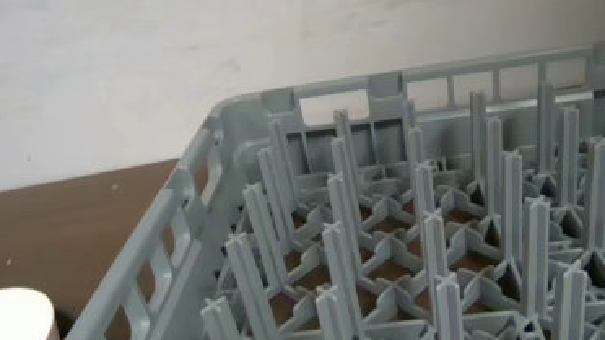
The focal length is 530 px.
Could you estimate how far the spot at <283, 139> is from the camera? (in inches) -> That's 19.3 in.
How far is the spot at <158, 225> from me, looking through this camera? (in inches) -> Estimated at 12.5 in.
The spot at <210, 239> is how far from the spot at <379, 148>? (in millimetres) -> ~192 mm
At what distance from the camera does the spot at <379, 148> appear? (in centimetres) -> Looks like 50.2 cm.
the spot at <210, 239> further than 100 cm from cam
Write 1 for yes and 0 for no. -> 0
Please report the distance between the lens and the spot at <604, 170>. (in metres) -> Around 0.314 m.
